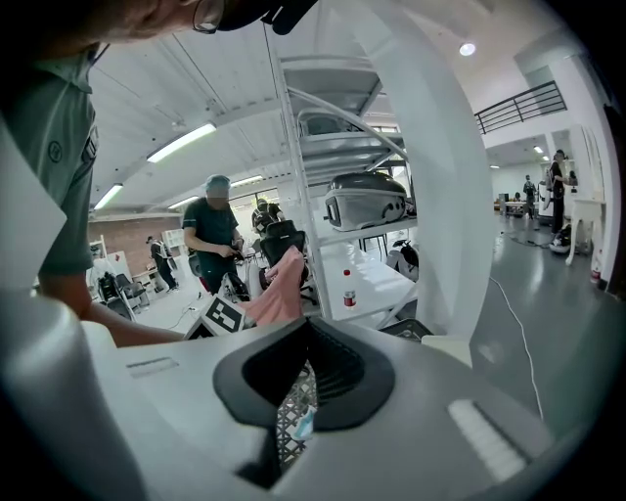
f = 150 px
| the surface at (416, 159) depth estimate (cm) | 44.6 |
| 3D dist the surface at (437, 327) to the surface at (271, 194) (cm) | 509.8 |
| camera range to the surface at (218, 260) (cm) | 119.6 |
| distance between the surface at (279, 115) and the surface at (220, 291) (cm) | 271.8 |
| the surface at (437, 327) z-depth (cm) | 46.2 |
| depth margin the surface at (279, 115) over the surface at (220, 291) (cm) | 79.1 |
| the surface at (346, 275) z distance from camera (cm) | 70.0 |
